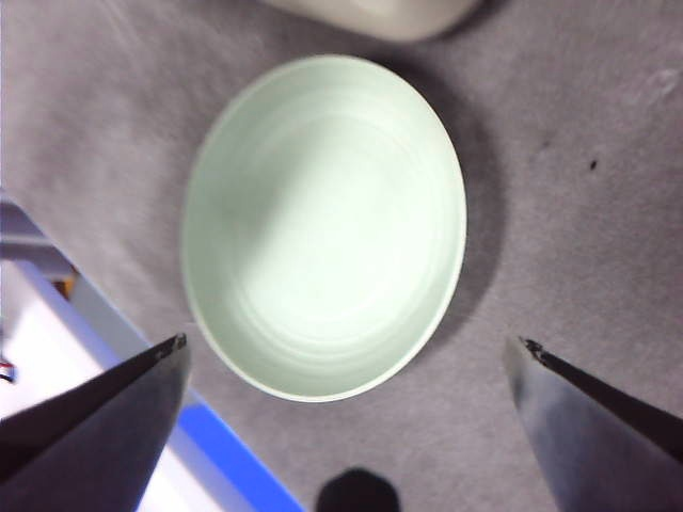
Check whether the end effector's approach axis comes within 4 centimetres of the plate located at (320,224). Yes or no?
Yes.

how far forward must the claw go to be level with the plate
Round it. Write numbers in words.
Seventeen centimetres.

